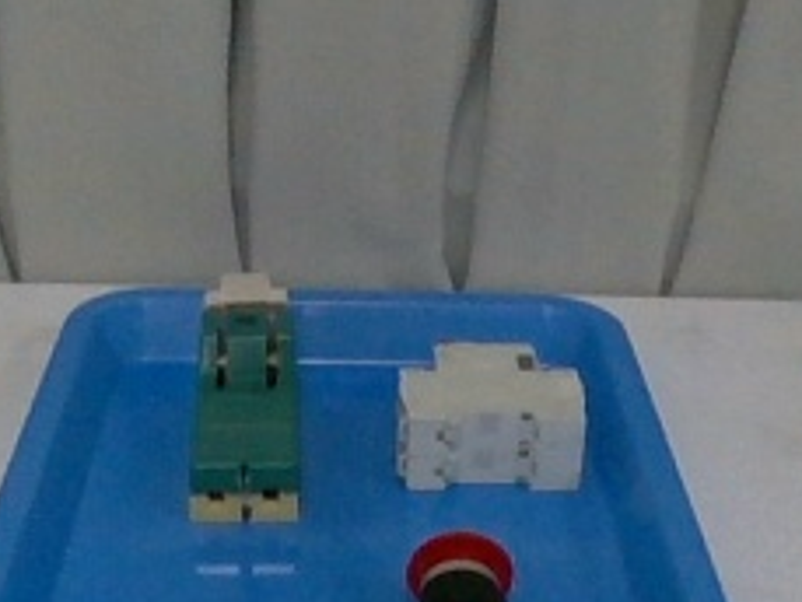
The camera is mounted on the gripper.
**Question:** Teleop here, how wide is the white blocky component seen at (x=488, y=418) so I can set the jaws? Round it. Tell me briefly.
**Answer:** About 7 centimeters across.

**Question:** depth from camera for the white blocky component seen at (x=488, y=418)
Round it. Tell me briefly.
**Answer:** Roughly 57 centimeters.

